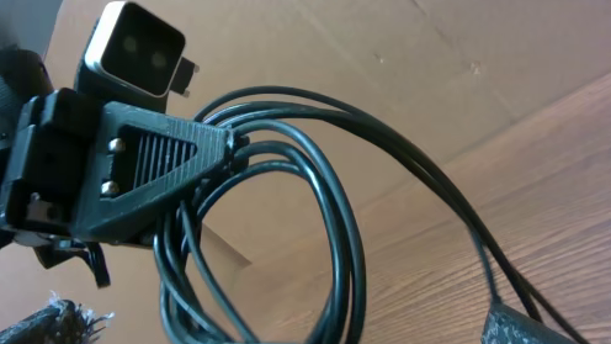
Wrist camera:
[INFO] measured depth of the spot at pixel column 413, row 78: 0.672 m
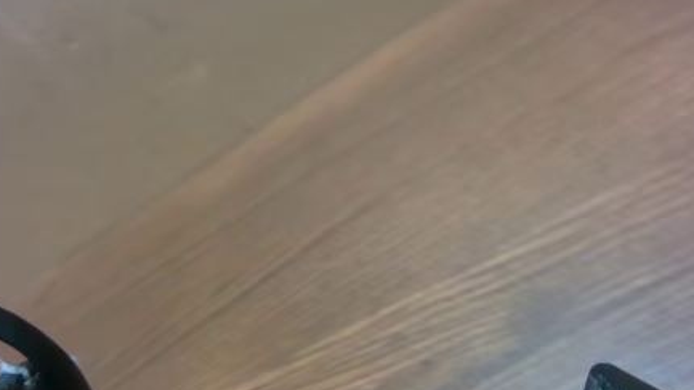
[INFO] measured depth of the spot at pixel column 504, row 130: 0.445 m
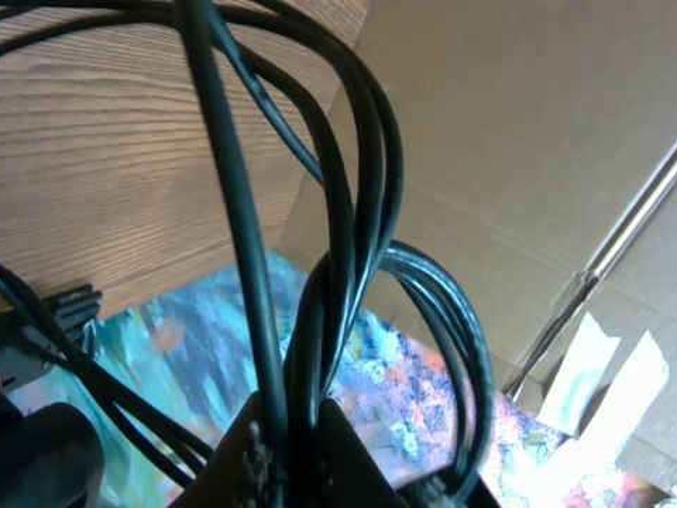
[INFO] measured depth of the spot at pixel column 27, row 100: 0.287 m
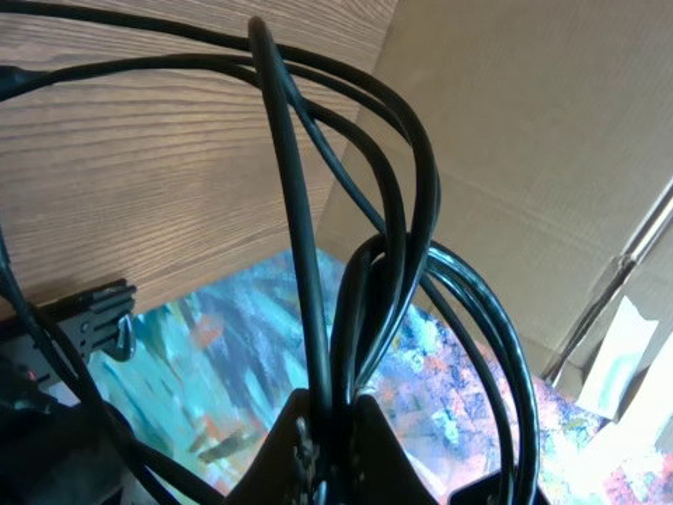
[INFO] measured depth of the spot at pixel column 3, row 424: 0.269 m
